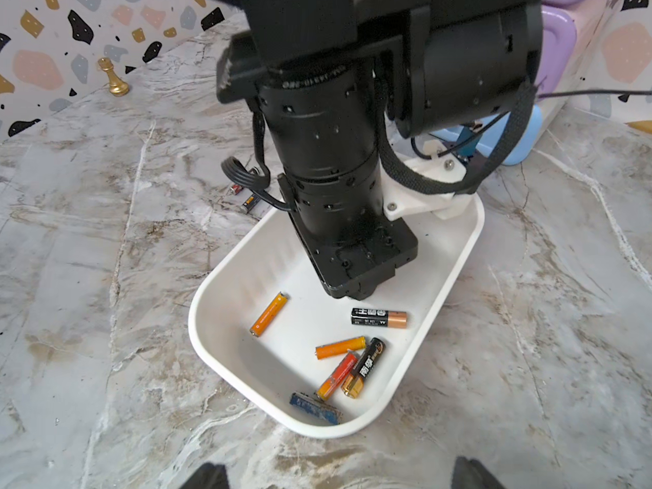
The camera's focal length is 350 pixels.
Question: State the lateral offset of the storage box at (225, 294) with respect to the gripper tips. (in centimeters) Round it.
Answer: 10 centimeters left

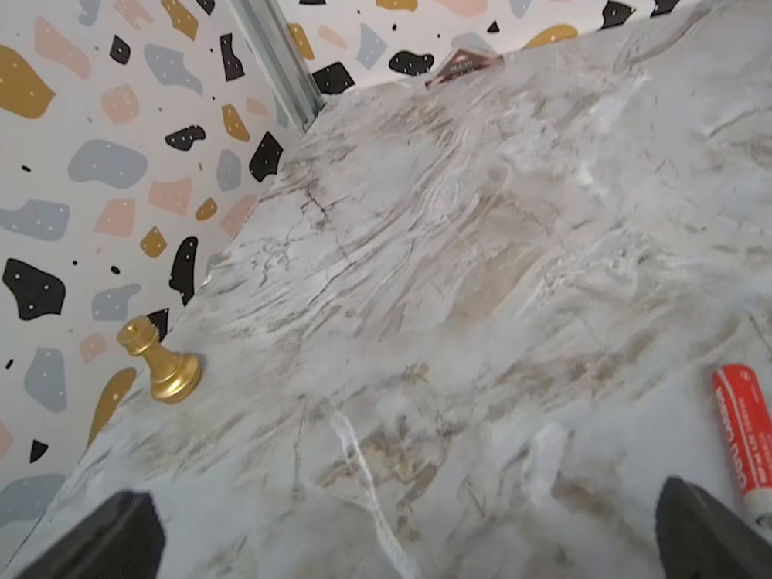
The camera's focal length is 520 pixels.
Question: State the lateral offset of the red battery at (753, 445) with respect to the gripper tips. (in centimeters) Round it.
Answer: 11 centimeters right

